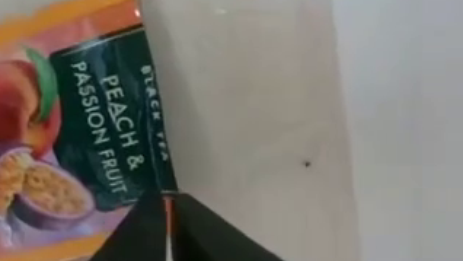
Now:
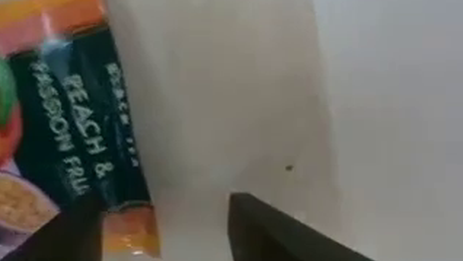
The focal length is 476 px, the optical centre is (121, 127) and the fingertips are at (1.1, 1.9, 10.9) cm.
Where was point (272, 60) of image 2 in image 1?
[293, 65]
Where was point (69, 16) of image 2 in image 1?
[107, 20]
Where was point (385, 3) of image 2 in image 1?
[399, 12]
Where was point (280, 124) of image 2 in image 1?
[298, 124]
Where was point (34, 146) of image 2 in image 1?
[72, 138]
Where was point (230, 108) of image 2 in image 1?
[253, 108]
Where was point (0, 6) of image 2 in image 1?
[45, 10]
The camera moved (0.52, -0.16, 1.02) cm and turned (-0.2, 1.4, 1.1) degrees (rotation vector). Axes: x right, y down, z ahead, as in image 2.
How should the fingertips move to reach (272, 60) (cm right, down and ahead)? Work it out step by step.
Same point in image 1: (293, 65)
Lens distortion: small
Corrected for the turn = (293, 65) rotated by (0.2, -1.4, -1.1) degrees = (279, 61)
Parallax in x = 279 - 272 = 7 px, too small to triangulate
Depth by eye ≈ 10.6 cm
Right of the camera = (x - centre x) * depth / focal length = (272 - 121) * 10.6 / 476 = 3.4 cm
Down from the camera = (y - centre y) * depth / focal length = (60 - 127) * 10.6 / 476 = -1.5 cm
From the fingertips = (right, down, depth) - fingertips = (3.4, -1.5, 10.6) - (1.1, 1.9, 10.9) = (2.3, -3.4, -0.3) cm
Between the fingers? no
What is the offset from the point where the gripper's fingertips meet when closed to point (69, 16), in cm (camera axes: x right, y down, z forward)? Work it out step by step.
Same point in image 1: (107, 20)
Lens distortion: small
Corrected for the turn = (107, 20) rotated by (0.2, -1.4, -1.1) degrees = (93, 19)
Parallax in x = 93 - 69 = 24 px
Pixels from centre = 93 - 121 = -28 px
Depth = (focal length * move right - pixels from centre * move ahead) / parallax = (476 * 0.52 - (-28) * 1.02) / 24 = (247.52 - (-28.56)) / 24 = 276.08 / 24 = 11.5 cm
Right of the camera = (x - centre x) * depth / focal length = (69 - 121) * 11.5 / 476 = -1.3 cm
Down from the camera = (y - centre y) * depth / focal length = (16 - 127) * 11.5 / 476 = -2.7 cm
From the fingertips = (right, down, depth) - fingertips = (-1.3, -2.7, 11.5) - (1.1, 1.9, 10.9) = (-2.4, -4.6, 0.6) cm
Between the fingers? no
